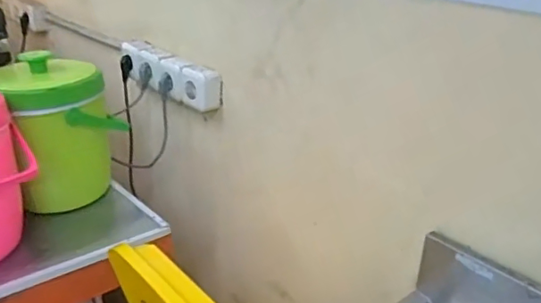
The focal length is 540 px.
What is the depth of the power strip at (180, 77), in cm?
118.4
